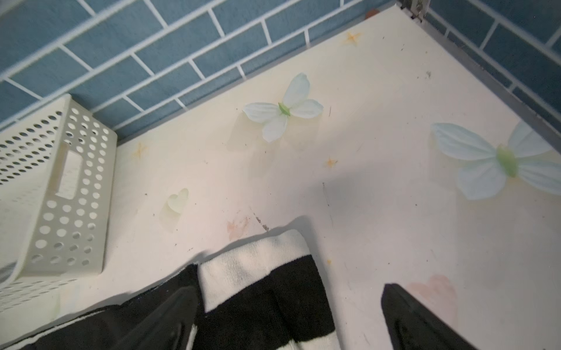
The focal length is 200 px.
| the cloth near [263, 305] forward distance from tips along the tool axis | 2.3 inches. |
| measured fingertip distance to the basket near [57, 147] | 13.5 inches. |
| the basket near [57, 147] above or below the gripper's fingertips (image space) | Above. |
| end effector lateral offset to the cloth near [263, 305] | 0.7 inches to the left. |
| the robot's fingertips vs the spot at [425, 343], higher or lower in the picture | Higher. |
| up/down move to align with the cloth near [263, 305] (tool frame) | 4.0 inches down. |
